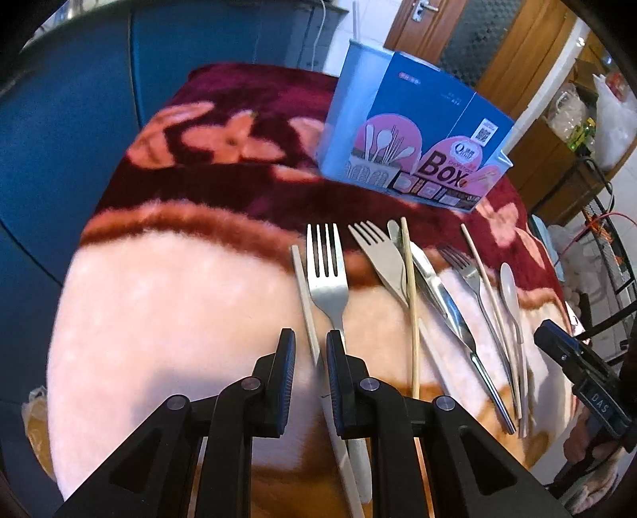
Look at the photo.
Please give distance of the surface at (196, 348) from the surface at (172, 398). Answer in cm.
It comes to 5.0 cm.
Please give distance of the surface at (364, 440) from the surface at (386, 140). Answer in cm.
It comes to 19.6 cm.
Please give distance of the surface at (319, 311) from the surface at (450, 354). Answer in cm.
It comes to 9.8 cm.
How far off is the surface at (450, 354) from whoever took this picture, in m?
Estimated at 0.144 m.
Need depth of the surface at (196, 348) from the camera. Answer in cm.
The depth is 11.3 cm.
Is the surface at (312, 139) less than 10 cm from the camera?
No.
